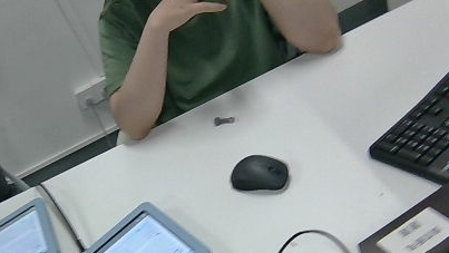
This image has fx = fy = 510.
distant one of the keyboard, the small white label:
The keyboard
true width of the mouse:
61 mm
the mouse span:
96 mm
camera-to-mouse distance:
886 mm
